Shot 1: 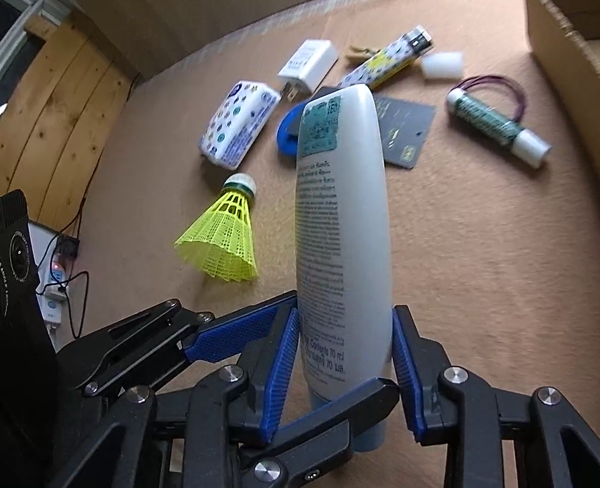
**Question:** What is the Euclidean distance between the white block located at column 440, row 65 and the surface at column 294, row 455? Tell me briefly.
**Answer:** 0.230 m

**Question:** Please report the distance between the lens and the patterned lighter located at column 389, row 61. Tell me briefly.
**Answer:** 0.194 m, roughly.

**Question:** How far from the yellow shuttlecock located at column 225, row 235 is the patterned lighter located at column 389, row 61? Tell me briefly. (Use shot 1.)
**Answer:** approx 0.167 m

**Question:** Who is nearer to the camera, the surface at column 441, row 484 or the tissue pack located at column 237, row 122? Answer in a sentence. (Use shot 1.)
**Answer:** It looks like the surface at column 441, row 484 is nearer.

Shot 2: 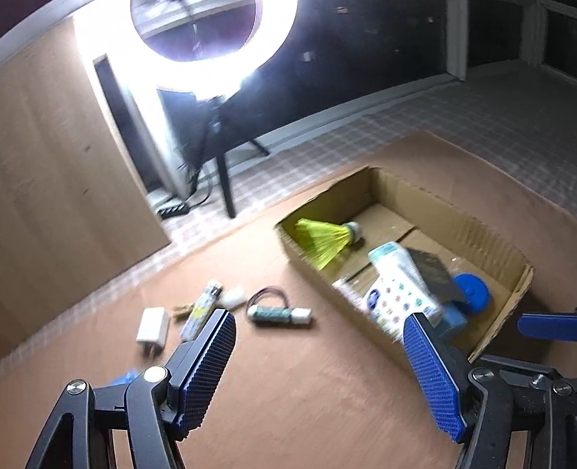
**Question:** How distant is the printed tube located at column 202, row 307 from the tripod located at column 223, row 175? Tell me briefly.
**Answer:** Around 0.227 m.

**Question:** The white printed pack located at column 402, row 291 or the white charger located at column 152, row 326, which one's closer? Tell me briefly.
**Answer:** Should be the white printed pack.

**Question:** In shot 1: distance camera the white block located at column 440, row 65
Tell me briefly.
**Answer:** Maybe 0.178 m.

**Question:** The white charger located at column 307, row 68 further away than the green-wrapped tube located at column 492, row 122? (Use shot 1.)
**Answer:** Yep.

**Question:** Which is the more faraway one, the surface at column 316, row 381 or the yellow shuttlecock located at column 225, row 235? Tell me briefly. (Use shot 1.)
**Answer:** The yellow shuttlecock located at column 225, row 235.

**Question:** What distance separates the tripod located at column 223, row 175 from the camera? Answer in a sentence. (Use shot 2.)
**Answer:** I'd say 0.481 m.

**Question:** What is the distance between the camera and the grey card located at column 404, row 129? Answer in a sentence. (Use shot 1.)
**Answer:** The camera is 0.189 m from the grey card located at column 404, row 129.

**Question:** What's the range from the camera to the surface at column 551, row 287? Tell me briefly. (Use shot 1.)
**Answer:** Depth: 0.121 m.

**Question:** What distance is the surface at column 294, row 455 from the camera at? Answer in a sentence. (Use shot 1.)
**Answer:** Its depth is about 0.066 m.

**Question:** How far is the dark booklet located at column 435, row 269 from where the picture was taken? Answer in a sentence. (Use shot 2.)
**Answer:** It's about 0.288 m away.

